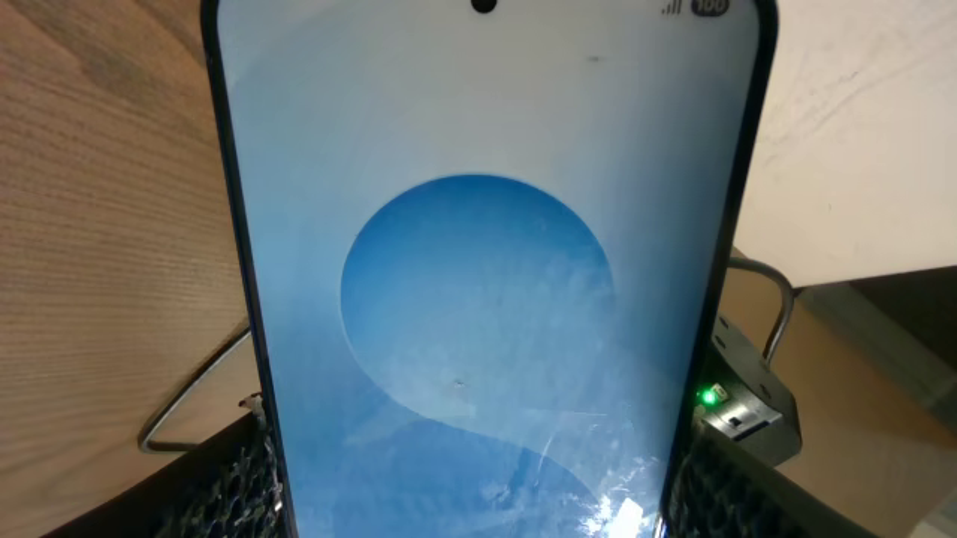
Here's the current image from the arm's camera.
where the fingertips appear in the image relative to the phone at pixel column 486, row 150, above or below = below
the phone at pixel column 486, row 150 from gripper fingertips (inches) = 2.2
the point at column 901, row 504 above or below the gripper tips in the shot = below
